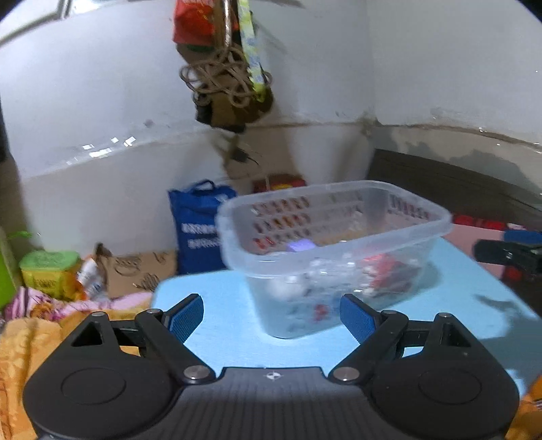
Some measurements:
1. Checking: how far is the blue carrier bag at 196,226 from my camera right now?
87.8 cm
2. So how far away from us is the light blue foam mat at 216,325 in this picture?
30.9 cm
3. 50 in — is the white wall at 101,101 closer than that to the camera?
yes
